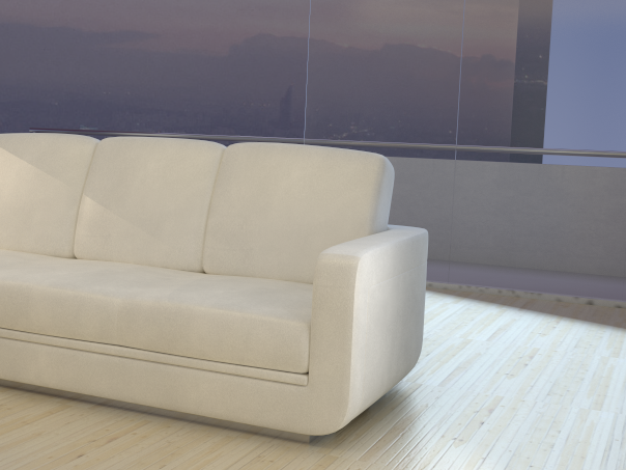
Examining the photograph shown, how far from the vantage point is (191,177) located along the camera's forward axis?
3.43 m

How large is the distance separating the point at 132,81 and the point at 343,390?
8.81m

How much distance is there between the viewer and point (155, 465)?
2.43 meters

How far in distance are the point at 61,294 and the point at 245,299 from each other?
0.61 meters

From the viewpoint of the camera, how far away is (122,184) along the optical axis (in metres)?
3.51

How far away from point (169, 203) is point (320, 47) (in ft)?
9.05

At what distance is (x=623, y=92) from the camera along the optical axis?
5252 mm

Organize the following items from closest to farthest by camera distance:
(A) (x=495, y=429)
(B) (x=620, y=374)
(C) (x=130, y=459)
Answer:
(C) (x=130, y=459) → (A) (x=495, y=429) → (B) (x=620, y=374)

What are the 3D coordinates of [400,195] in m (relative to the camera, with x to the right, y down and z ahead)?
(0.54, -0.25, 5.77)

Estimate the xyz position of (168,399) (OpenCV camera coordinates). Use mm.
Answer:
(-443, 504, 2804)

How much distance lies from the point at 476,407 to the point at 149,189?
142 cm

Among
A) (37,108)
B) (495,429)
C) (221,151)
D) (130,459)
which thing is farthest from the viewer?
(37,108)

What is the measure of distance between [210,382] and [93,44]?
28.3 feet

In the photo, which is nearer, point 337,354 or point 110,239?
point 337,354

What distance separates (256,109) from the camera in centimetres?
1133

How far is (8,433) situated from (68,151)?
139cm

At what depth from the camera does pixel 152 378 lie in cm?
282

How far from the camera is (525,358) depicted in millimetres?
3922

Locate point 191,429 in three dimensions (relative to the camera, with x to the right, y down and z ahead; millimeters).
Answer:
(-364, 579, 2744)

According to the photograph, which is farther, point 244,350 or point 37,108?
point 37,108

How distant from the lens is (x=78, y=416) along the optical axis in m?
2.80

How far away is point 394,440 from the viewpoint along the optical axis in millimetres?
2752
